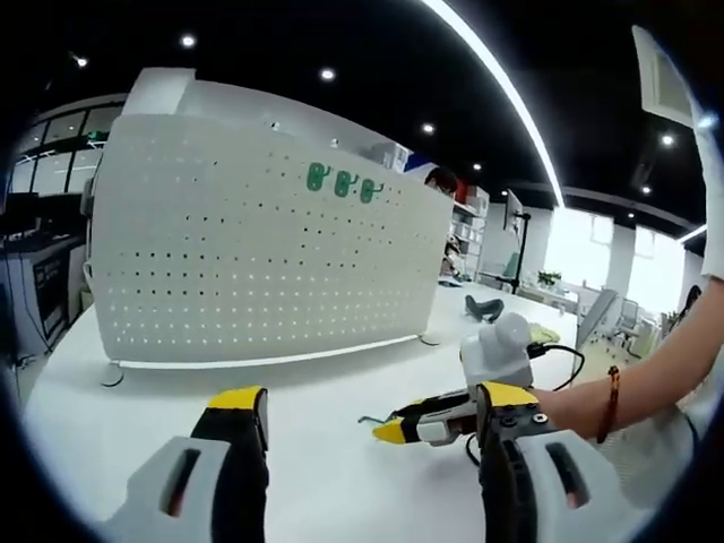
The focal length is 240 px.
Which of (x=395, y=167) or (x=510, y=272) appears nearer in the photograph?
(x=510, y=272)

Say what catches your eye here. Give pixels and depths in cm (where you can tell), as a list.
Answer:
- black cable [582, 358]
- white table [327, 391]: 33.2 cm
- mounting plate [259, 248]: 31.9 cm

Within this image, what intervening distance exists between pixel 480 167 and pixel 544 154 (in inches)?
79.09

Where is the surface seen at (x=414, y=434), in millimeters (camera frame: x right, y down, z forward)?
(48, 162, 204)

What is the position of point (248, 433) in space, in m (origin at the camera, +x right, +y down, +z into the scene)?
(-0.042, 0.056, 0.063)

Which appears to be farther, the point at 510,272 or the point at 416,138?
the point at 416,138

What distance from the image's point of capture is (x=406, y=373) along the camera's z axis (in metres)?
0.424

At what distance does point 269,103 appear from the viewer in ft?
6.971

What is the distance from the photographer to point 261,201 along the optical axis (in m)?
0.303

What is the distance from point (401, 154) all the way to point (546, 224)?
12.878 ft

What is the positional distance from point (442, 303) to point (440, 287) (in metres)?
0.396

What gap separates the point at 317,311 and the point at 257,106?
288.8 cm

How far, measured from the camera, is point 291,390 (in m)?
0.315

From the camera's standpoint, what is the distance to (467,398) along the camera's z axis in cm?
23.6

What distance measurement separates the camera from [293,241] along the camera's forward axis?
13.74 inches

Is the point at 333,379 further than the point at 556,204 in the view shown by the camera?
No

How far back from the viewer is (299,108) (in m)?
2.366

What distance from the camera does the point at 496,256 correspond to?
4705mm
